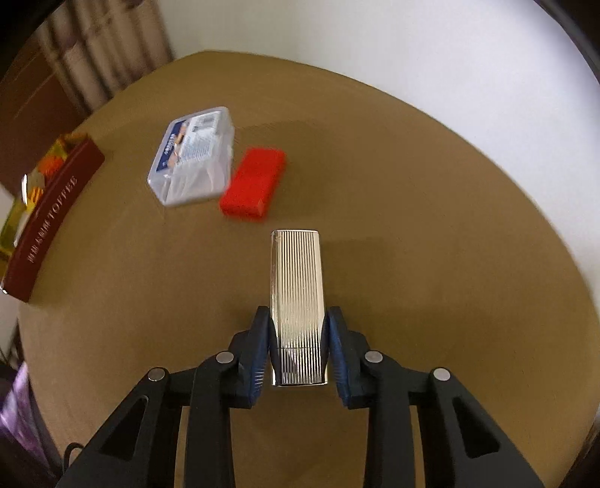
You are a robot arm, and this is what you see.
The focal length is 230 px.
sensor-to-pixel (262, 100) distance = 24.5 centimetres
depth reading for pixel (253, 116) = 22.3 centimetres
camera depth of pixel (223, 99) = 26.2 centimetres
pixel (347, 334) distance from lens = 9.0 centimetres
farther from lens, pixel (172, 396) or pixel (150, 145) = pixel (150, 145)
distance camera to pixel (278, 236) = 12.3 centimetres
